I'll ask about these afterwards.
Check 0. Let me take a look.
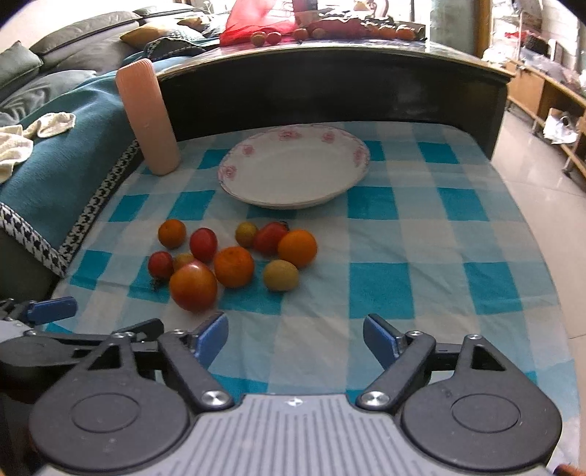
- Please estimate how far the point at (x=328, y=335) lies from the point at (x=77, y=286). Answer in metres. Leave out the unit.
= 0.302
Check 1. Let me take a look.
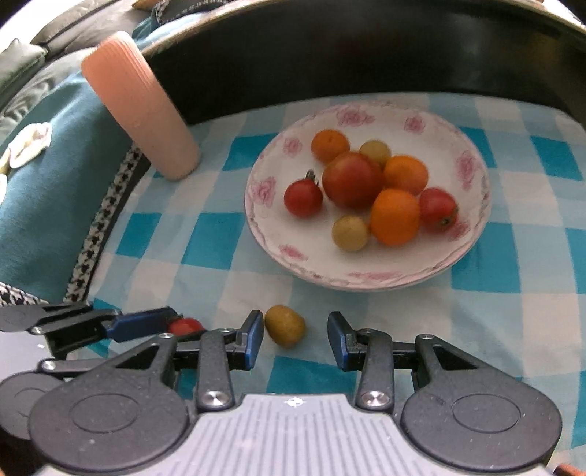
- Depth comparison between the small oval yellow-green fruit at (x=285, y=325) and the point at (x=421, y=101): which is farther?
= point at (x=421, y=101)
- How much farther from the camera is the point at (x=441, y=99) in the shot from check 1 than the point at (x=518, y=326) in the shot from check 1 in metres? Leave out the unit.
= 0.102
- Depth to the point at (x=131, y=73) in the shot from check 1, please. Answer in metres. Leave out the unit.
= 0.178
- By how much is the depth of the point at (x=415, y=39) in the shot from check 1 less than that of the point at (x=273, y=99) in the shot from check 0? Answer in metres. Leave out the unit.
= 0.206
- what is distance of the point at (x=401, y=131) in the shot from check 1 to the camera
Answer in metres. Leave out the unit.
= 0.215
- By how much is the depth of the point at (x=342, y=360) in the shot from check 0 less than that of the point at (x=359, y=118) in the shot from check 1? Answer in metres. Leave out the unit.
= 0.037
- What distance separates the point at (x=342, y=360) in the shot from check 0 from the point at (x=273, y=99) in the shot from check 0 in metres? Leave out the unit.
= 0.393
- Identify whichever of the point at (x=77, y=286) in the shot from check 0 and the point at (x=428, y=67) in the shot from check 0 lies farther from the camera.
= point at (x=428, y=67) in the shot from check 0
